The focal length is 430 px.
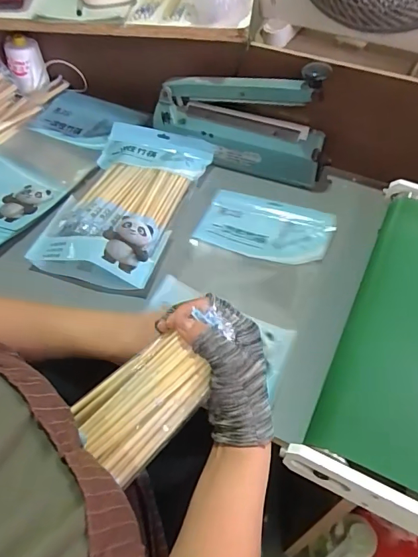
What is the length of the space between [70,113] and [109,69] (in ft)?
0.37

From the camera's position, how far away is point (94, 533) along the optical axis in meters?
0.27

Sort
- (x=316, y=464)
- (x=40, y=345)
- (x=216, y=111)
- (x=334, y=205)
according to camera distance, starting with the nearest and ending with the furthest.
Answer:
(x=316, y=464), (x=40, y=345), (x=334, y=205), (x=216, y=111)

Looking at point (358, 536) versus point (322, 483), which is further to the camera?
point (358, 536)

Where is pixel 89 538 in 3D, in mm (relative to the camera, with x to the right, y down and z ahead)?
(-74, 162, 268)

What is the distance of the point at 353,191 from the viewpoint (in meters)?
0.70

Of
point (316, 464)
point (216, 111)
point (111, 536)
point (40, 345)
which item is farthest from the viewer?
point (216, 111)

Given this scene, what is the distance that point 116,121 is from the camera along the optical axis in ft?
2.68

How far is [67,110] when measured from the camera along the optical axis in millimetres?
847

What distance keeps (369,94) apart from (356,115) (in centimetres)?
3.8

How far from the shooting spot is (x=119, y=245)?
1.986 feet

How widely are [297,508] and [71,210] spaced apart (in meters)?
0.75

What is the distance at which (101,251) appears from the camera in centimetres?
59.2

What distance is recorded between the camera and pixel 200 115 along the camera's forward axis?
0.76 metres

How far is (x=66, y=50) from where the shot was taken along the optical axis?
80.3cm

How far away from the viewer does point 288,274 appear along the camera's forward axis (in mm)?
613

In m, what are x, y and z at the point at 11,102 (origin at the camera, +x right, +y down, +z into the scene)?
(-0.387, -0.345, 0.846)

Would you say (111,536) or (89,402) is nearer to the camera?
(111,536)

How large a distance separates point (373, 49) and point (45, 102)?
618mm

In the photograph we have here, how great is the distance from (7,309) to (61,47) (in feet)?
1.88

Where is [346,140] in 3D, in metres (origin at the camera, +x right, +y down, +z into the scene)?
(0.233, -0.233, 0.732)

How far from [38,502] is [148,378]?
0.13 metres

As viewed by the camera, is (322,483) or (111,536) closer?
(111,536)
